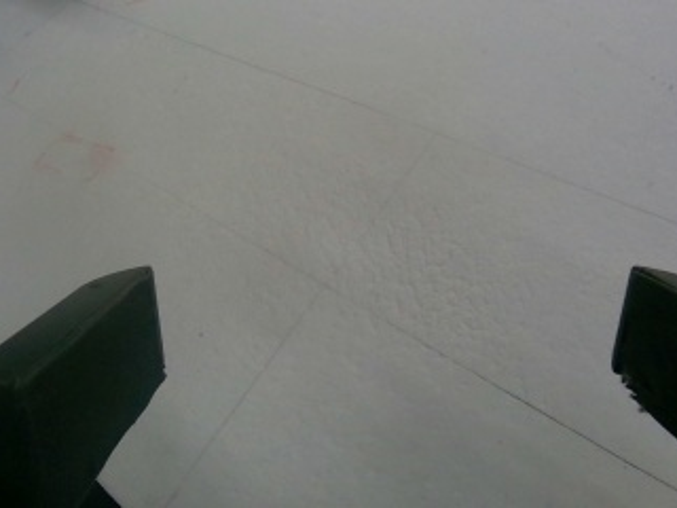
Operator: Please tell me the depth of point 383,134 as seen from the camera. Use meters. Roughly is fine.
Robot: Approximately 0.23m
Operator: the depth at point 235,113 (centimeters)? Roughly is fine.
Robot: Approximately 25cm
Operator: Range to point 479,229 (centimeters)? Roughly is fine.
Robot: Approximately 19cm
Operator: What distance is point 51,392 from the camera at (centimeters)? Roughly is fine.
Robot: Approximately 6cm
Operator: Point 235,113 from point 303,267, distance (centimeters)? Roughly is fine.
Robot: Approximately 11cm
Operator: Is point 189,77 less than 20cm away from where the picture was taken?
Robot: No
